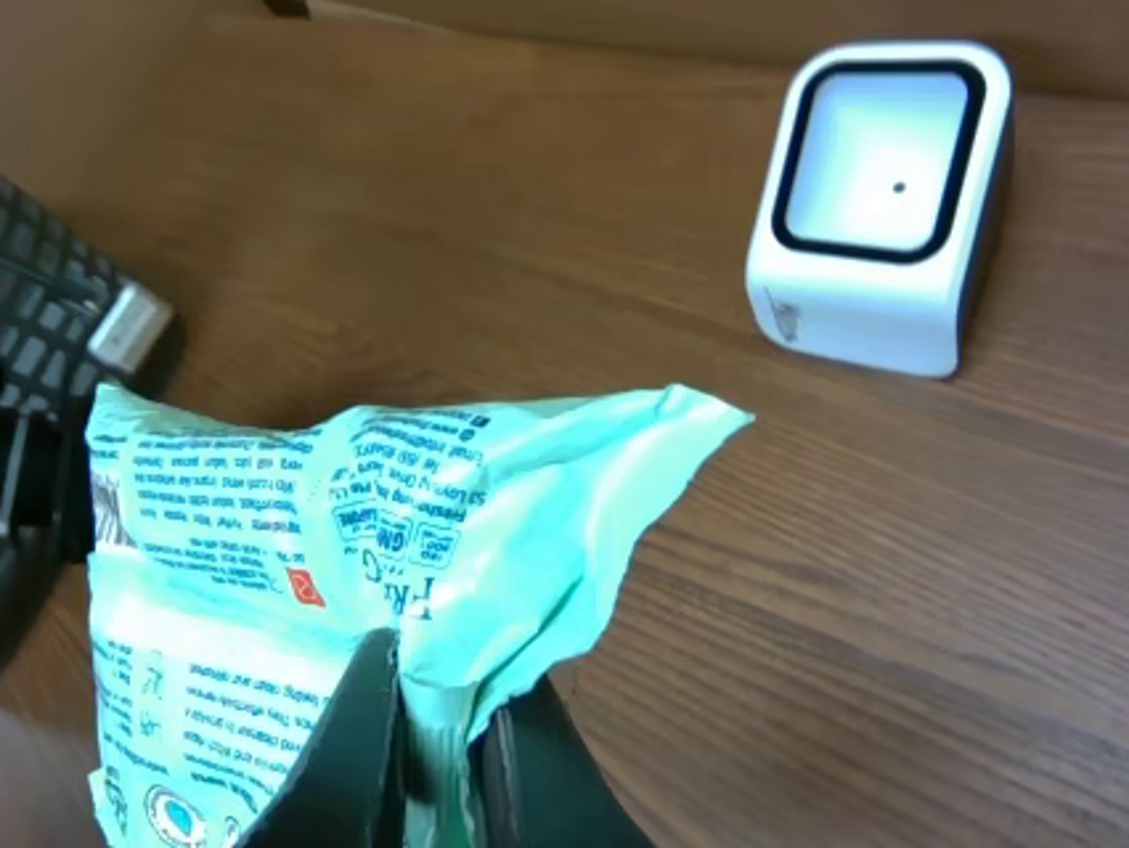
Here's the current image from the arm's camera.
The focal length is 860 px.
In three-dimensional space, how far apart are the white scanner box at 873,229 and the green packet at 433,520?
0.331 metres.

